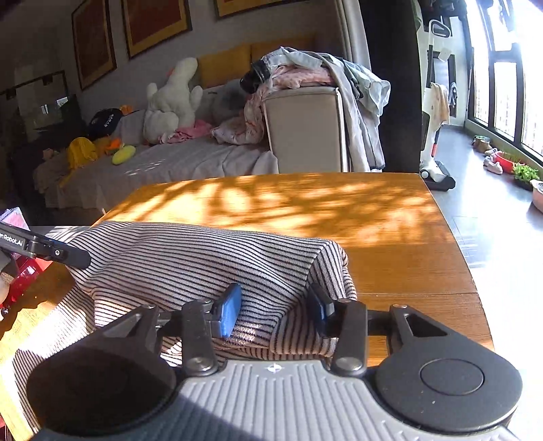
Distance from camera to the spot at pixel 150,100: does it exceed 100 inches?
no

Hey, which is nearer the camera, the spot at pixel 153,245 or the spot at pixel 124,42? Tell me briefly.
The closer one is the spot at pixel 153,245.

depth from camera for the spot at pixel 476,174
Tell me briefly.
59.7 inches.

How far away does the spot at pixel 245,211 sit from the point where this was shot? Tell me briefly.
That's 13.7 inches.

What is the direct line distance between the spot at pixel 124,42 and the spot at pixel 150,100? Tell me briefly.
Around 35.0 inches, point to point.

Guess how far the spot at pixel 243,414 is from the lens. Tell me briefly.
1.6 inches.

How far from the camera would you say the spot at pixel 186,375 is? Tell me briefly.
I'd estimate 2.0 inches.

